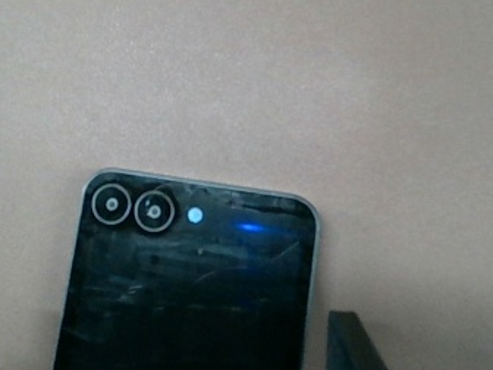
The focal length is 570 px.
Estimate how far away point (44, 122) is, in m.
0.192
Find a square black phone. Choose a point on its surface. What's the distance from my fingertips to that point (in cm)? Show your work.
Where the fingertips would meet: at (165, 325), depth ~ 16.4 cm
Square black phone: at (181, 344), depth ~ 16.9 cm
Forward = object depth - fingertip depth = 16.9 - 16.4 = 0.5 cm
Right of the fingertips ~ 0.4 cm
Down from the fingertips ~ 0.8 cm
Distance = sqrt(forward**2 + right**2 + down**2) = sqrt(0.5**2 + 0.4**2 + 0.8**2) = 1.0 cm
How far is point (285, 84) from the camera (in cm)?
18.5
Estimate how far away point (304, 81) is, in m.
0.185
